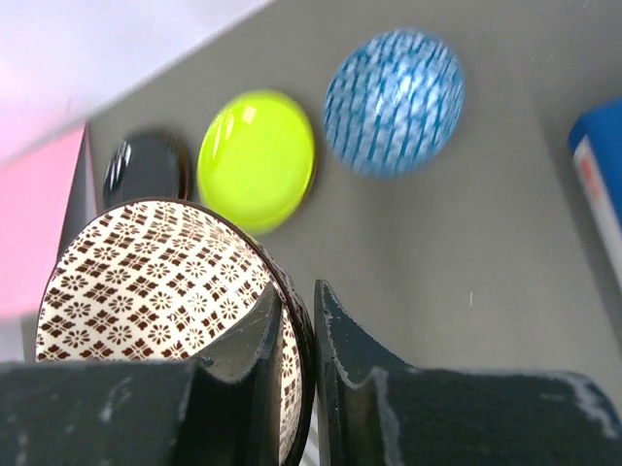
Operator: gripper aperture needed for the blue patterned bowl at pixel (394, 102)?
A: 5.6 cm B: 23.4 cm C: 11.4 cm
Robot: C
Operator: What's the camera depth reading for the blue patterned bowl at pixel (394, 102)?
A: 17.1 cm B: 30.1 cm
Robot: B
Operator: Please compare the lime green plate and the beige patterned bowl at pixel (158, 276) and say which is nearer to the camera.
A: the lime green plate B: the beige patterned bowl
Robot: B
